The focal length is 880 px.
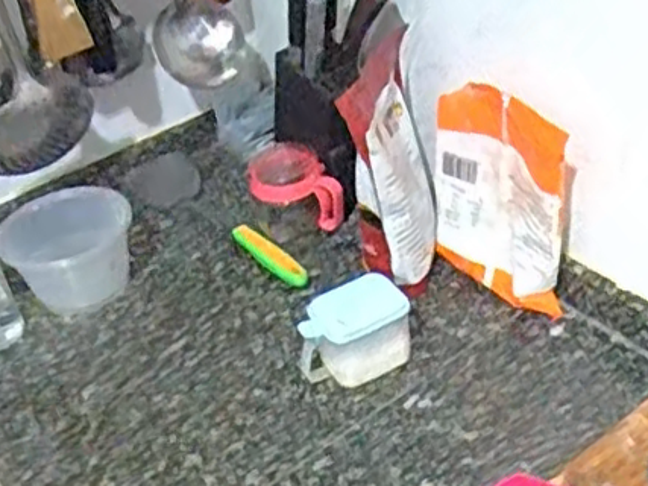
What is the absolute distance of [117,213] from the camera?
0.987 meters

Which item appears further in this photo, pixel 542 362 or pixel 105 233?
pixel 105 233

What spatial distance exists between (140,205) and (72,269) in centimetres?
15.1

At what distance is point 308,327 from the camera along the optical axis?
81.9 cm

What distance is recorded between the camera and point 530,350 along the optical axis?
2.716 ft

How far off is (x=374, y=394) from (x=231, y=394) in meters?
0.143

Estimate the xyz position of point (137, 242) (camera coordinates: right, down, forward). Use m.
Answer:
(-0.227, -0.001, 1.071)

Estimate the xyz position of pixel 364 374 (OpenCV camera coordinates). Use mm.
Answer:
(39, 125, 832)

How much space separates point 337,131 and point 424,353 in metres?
0.249

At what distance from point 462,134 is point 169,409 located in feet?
1.269

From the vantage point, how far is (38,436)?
859 mm

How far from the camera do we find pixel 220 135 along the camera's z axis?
1.137 metres

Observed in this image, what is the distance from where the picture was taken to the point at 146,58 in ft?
3.303

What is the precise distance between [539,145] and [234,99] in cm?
49.5

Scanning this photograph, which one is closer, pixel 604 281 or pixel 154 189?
pixel 604 281

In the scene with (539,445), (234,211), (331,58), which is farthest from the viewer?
(234,211)

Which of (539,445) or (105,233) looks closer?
(539,445)

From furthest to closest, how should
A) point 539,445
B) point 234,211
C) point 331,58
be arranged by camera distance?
point 234,211 > point 331,58 > point 539,445

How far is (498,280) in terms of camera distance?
88.5cm

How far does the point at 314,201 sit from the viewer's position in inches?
38.26

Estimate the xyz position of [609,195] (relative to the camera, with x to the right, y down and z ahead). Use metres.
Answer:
(0.259, -0.043, 0.789)

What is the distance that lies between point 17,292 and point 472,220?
517 millimetres

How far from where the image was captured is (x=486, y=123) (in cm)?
81.7
